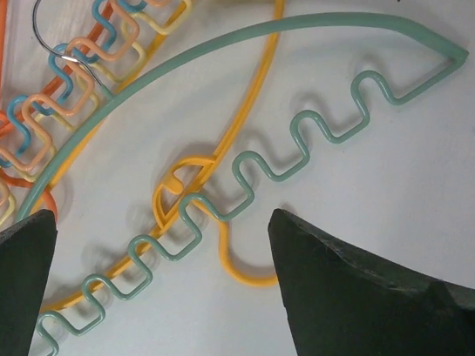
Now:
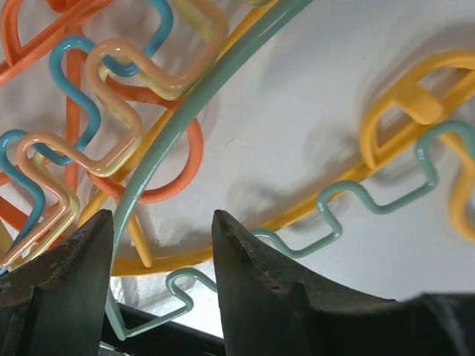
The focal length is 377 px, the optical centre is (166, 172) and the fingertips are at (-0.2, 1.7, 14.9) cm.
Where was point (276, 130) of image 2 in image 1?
[108, 208]
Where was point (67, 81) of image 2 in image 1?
out of view
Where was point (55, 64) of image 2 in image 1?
out of view
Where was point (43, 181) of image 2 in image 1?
out of view
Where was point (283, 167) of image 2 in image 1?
[115, 233]
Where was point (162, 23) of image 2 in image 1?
[25, 139]
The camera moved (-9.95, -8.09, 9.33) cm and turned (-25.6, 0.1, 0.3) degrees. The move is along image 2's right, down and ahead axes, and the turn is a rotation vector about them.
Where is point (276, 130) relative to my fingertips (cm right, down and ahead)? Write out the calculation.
In image 1: (108, 208)
Lens distortion: small
With the camera's turn undone = (108, 208) rotated by (25.6, -0.1, -0.3) degrees = (104, 34)
Shift in x = 104 − 276 = -172 px
Pixels from centre = 104 − 166 = -62 px
Depth = (focal length × move right − pixels from centre × move ahead) / shift = (377 × (-9.95) − (-62) × 9.33) / (-172) = (-3751.15 − (-578.46)) / (-172) = -3172.69 / (-172) = 18.4 cm
Right of the camera = (x − centre x) × depth / focal length = (276 − 166) × 18.4 / 377 = 5.4 cm
Down from the camera = (y − centre y) × depth / focal length = (130 − 172) × 18.4 / 377 = -2.0 cm
From the fingertips = (right, down, depth) − fingertips = (5.4, -2.0, 18.4) − (-0.2, 1.7, 14.9) = (5.6, -3.7, 3.5) cm
If I closed now, would that point be between the fingertips? no
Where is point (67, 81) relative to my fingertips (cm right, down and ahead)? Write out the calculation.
In image 1: out of view, so can't triangulate
Depth by eye ≈ 15.4 cm
Right of the camera = (x − centre x) × depth / focal length = (67 − 166) × 15.4 / 377 = -4.0 cm
Down from the camera = (y − centre y) × depth / focal length = (81 − 172) × 15.4 / 377 = -3.7 cm
From the fingertips = (right, down, depth) − fingertips = (-4.0, -3.7, 15.4) − (-0.2, 1.7, 14.9) = (-3.8, -5.4, 0.5) cm
If I closed now, would that point be between the fingertips? no
